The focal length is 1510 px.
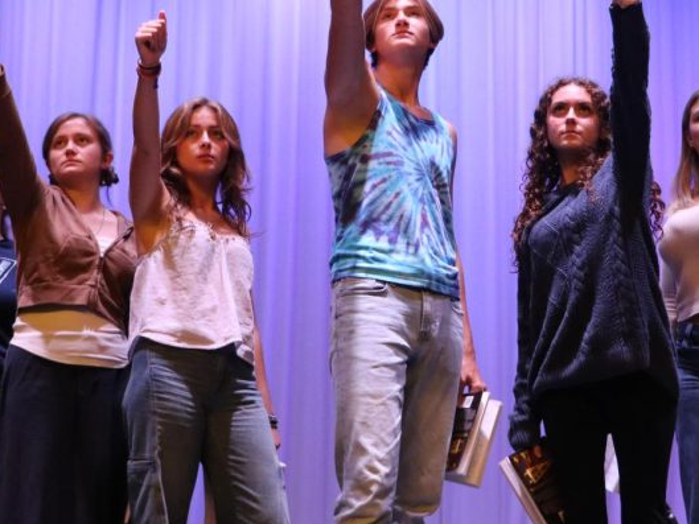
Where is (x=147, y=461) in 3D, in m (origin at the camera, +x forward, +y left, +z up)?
(2.79, 0.37, -0.37)

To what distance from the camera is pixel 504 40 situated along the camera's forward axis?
567 centimetres

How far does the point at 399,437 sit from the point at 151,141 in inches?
29.6

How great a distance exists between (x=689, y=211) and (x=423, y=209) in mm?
653

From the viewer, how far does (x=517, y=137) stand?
557 centimetres

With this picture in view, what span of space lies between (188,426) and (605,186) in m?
0.93

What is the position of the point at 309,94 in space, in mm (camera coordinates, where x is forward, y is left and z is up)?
(5688, 149, 632)

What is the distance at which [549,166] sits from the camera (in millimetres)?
3113

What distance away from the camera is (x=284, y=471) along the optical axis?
5330 mm

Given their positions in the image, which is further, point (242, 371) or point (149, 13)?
point (149, 13)

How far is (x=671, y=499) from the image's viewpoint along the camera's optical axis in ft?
17.4

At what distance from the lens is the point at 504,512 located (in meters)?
5.32

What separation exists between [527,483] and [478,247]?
267 cm

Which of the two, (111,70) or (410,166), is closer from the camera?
(410,166)

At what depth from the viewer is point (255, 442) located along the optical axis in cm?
288

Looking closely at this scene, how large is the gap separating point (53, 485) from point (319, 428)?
252 centimetres

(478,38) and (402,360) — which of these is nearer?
(402,360)

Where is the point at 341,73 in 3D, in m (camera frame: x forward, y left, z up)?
(2.72, 0.01, 0.34)

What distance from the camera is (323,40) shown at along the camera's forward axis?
5.74m

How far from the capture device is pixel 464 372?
2.98 m

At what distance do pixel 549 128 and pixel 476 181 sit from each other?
2500 mm
